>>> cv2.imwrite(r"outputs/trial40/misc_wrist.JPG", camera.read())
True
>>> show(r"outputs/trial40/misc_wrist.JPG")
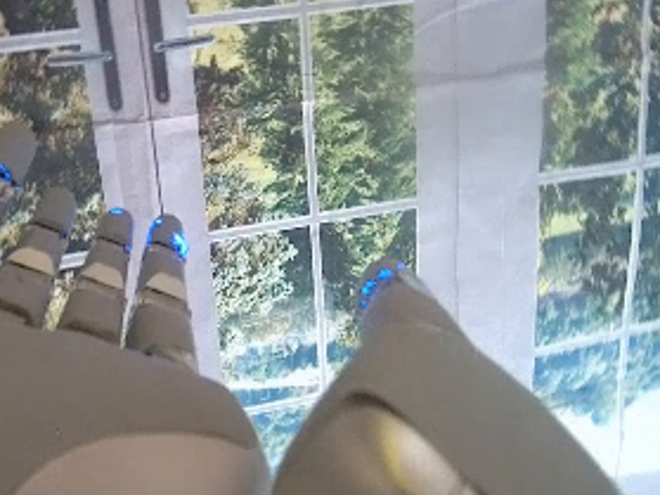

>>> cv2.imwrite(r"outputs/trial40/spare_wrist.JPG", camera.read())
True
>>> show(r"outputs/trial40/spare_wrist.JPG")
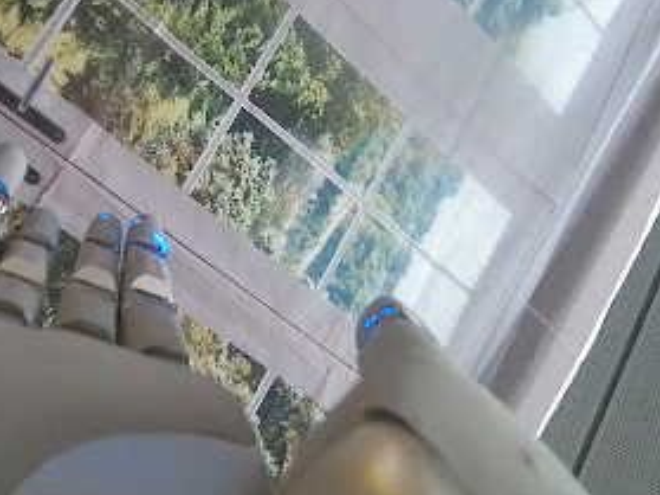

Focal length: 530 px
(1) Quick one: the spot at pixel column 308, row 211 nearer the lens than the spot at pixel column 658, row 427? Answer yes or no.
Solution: yes
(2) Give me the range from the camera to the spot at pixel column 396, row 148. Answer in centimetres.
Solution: 67.9
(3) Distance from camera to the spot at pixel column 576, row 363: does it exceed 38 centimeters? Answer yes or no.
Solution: yes
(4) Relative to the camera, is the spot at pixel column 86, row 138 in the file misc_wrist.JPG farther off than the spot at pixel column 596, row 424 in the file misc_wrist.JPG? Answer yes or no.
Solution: no
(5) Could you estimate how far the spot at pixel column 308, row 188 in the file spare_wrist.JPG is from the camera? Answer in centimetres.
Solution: 62.0
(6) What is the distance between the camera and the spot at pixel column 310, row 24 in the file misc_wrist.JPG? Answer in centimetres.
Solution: 49.4
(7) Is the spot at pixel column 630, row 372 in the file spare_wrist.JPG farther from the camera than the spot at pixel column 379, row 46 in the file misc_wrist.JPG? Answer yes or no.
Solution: yes
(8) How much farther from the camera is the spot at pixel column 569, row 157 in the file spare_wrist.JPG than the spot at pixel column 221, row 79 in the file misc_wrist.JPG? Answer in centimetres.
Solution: 34.8
